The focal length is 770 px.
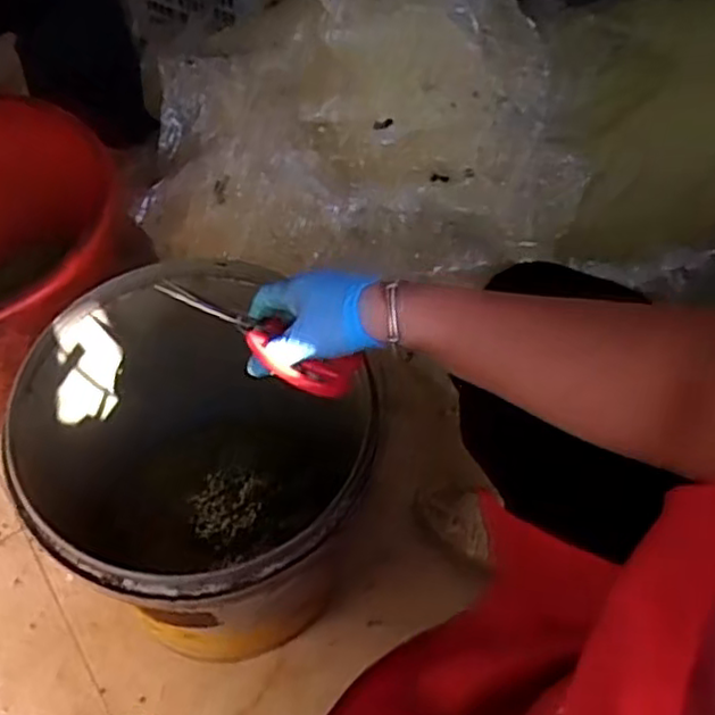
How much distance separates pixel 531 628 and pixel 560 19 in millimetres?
863

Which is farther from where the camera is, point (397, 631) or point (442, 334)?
point (397, 631)

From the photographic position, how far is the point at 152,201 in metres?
0.981

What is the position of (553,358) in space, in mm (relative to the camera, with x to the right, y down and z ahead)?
(119, 0, 474)

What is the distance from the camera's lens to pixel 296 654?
0.914 m

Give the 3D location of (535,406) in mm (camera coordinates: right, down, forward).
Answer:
(112, 30, 491)

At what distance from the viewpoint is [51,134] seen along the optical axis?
3.000ft

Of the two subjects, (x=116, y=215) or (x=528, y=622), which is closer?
(x=528, y=622)

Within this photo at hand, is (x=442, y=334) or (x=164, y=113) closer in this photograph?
(x=442, y=334)

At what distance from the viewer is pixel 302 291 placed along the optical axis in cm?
55.7

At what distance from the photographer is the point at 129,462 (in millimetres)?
878

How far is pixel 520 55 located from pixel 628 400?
63.8cm

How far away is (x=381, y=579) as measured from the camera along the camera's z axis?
928 millimetres

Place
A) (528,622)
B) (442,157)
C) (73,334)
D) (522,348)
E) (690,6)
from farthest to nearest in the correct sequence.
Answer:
1. (690,6)
2. (442,157)
3. (73,334)
4. (528,622)
5. (522,348)

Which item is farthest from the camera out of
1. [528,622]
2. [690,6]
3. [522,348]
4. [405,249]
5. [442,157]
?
[690,6]

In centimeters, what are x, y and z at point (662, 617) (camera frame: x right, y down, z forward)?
(11.0, 9.4, 28.6)

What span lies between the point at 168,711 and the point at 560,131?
83.6 cm

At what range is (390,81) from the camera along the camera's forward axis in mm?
831

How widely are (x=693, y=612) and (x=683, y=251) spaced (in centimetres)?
84.2

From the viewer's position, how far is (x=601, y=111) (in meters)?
1.020

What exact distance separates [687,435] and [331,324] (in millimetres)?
232

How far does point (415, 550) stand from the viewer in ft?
3.299

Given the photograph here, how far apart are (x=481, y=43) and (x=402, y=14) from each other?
0.353 feet
